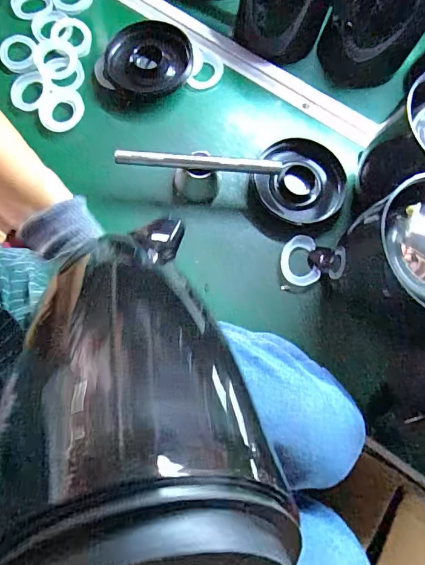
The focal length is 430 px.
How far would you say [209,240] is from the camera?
0.554 metres

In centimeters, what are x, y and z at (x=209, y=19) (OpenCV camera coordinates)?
(-0.4, -41.4, 61.4)

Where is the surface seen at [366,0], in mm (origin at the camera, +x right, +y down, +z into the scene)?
(196, -361, 500)

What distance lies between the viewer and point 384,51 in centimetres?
57.8

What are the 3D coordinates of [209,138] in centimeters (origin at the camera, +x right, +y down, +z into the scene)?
(-0.4, -20.3, 57.2)

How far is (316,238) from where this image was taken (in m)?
0.552

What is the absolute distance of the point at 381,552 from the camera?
0.478 metres

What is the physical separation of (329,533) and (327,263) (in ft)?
0.904

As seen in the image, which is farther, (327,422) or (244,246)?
(244,246)

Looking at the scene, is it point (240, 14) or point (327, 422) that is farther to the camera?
point (240, 14)

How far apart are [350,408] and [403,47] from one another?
49.2cm

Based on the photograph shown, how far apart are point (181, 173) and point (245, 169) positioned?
0.256ft

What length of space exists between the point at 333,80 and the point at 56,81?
42.1 centimetres

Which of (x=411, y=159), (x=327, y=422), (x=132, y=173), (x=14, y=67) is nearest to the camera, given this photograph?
(x=327, y=422)

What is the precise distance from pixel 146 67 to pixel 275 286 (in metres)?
0.347

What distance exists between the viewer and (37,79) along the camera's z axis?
56.1 cm

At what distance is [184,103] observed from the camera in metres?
0.568

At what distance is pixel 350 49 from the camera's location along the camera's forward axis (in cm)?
58.0

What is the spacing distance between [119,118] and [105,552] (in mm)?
524

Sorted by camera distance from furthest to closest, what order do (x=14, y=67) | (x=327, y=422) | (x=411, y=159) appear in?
(x=14, y=67) → (x=411, y=159) → (x=327, y=422)

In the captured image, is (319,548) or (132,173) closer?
(319,548)

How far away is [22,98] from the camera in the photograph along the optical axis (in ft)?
1.855

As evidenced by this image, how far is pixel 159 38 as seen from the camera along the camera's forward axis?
1.797ft
